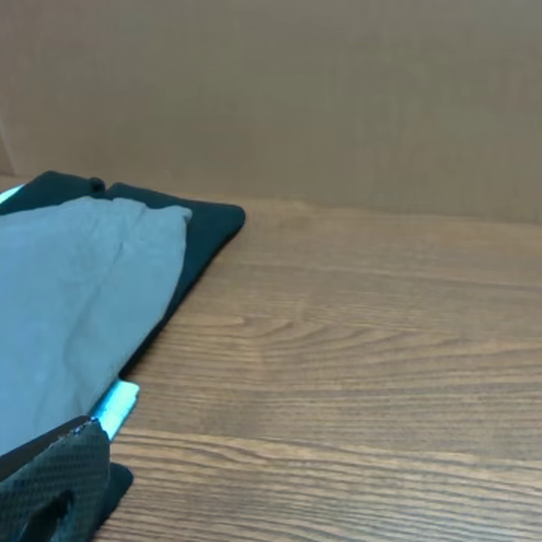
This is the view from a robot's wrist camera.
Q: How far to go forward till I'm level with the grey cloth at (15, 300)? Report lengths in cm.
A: The grey cloth at (15, 300): 20.0 centimetres.
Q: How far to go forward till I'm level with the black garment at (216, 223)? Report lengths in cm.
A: The black garment at (216, 223): 40.4 centimetres.
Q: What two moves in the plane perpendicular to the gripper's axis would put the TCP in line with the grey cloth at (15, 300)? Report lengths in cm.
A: To center the grey cloth at (15, 300) on the tool axis, the gripper moves 21.0 centimetres to the left and 8.1 centimetres down.
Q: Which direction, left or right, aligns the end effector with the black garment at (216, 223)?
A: It's left for the black garment at (216, 223).
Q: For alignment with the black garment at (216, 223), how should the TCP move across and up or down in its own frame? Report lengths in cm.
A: It's 13.2 centimetres to the left and 10.4 centimetres down in the gripper's frame.
